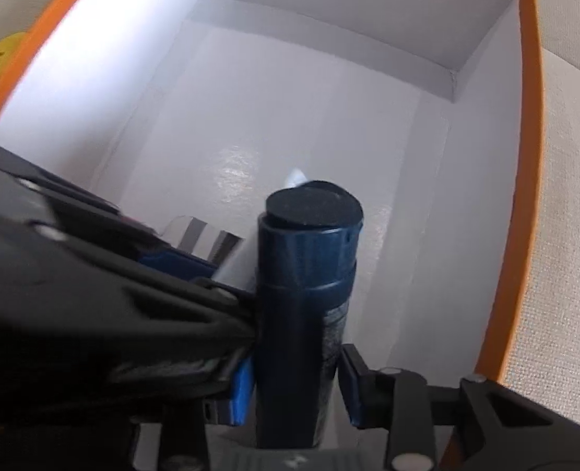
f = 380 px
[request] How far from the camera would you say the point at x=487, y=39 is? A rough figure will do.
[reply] Roughly 0.23 m.
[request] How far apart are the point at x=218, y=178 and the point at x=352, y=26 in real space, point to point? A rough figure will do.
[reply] About 0.17 m.
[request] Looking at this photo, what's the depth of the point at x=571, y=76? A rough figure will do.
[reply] I'd say 0.32 m.
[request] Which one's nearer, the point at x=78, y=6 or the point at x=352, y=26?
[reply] Pretty sure it's the point at x=78, y=6.
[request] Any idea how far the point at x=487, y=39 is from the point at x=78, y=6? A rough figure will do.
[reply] Around 0.27 m.
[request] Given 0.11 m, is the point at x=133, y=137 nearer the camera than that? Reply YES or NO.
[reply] NO.
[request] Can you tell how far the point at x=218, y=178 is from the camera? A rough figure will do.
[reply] It's roughly 0.25 m from the lens.
